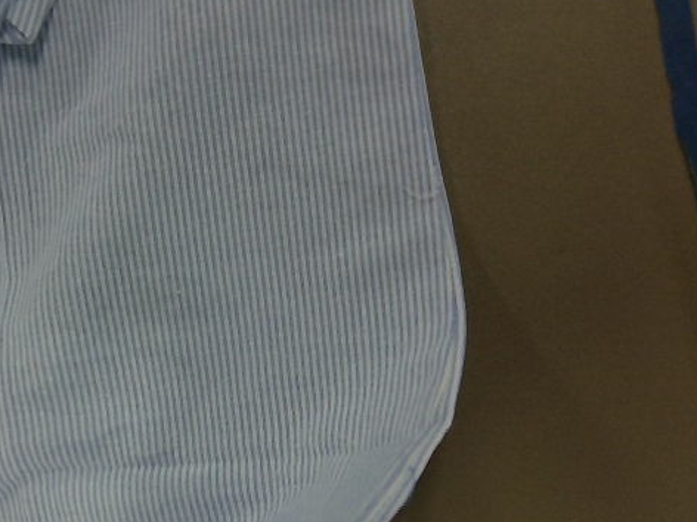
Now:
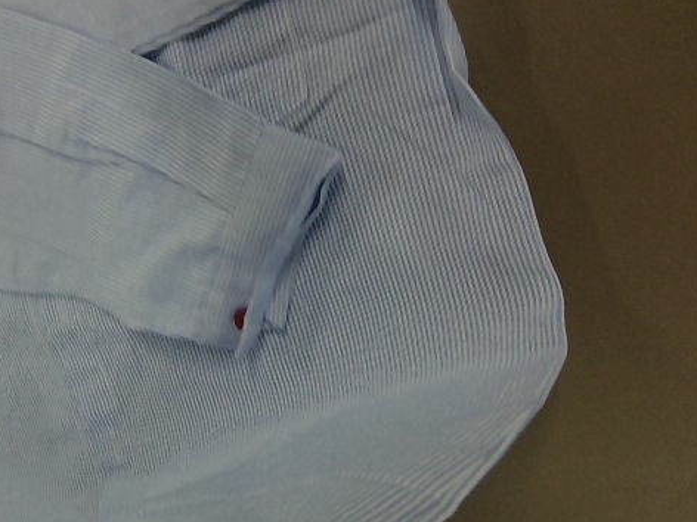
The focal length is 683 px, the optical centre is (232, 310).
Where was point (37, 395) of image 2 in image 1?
out of view
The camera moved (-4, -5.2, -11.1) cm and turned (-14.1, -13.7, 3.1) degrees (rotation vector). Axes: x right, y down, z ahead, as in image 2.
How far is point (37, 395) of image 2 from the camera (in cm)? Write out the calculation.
Same point in image 1: out of view, so can't triangulate
Depth ≈ 37.7 cm
